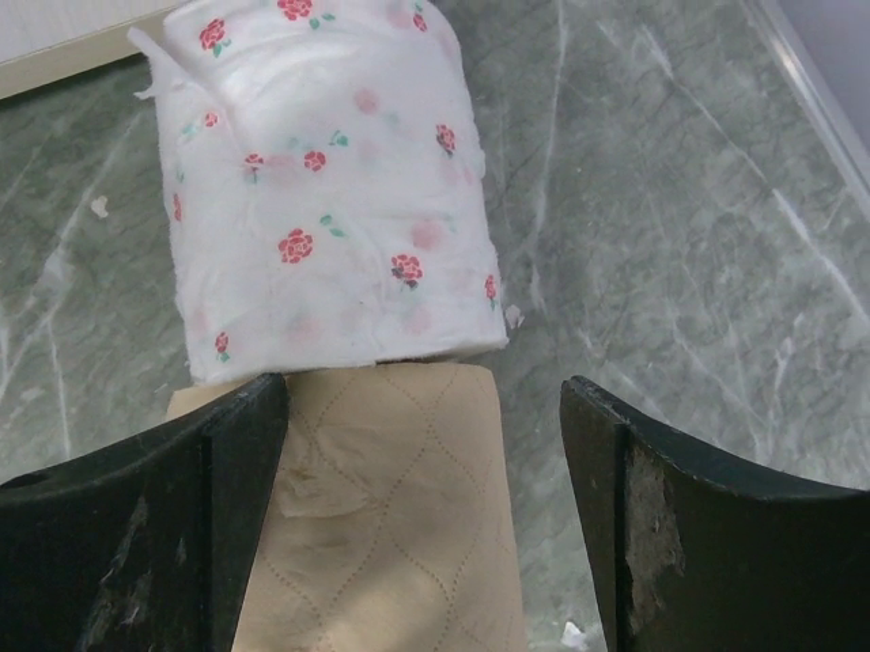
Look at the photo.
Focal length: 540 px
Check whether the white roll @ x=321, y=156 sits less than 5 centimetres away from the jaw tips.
No.
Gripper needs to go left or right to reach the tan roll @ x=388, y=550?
Left.
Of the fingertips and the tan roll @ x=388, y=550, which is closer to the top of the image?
The fingertips.
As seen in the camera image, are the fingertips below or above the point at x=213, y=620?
Above.
